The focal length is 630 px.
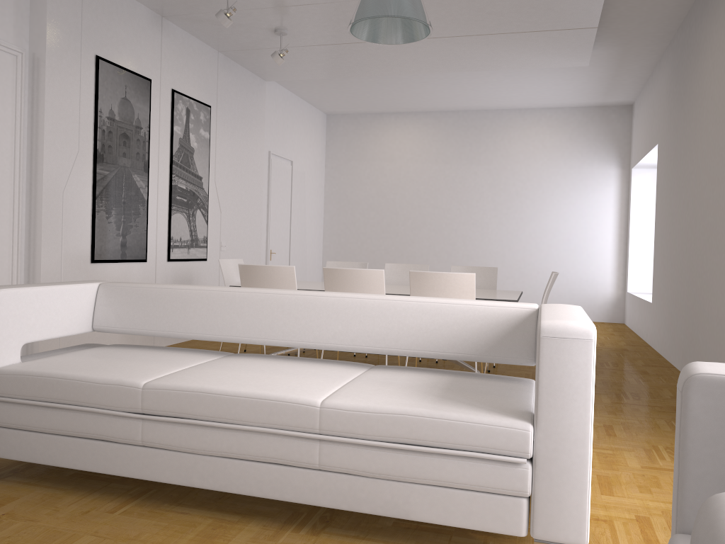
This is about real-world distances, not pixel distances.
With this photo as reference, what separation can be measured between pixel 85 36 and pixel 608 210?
8.06m

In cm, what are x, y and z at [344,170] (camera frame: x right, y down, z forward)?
(-33, -161, 1139)

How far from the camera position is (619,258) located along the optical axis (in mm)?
10117

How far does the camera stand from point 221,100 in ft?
24.5

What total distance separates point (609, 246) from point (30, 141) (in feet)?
27.8

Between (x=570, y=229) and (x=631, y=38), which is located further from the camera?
(x=570, y=229)

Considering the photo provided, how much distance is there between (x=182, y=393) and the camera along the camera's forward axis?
7.99 feet

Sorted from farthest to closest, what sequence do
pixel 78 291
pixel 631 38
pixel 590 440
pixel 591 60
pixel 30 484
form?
1. pixel 591 60
2. pixel 631 38
3. pixel 78 291
4. pixel 30 484
5. pixel 590 440

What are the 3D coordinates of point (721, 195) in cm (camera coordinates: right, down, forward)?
(274, -49, 480)

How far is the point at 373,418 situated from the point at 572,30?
5373 mm

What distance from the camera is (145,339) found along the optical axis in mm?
6175

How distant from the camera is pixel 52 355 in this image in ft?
10.2

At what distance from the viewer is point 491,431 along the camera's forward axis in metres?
2.11

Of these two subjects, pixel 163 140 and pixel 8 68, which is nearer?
pixel 8 68

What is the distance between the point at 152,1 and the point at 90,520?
4.95m

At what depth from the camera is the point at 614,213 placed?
33.2 ft

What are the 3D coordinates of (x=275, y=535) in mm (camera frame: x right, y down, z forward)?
(-322, 1027, 2327)

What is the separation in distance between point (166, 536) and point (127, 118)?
4414 millimetres

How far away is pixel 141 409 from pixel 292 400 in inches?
25.4

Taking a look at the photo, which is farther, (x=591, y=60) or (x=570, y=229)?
(x=570, y=229)

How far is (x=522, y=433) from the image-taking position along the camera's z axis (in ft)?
6.83

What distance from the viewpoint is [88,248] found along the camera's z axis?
17.6ft

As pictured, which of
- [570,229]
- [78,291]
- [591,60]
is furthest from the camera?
[570,229]
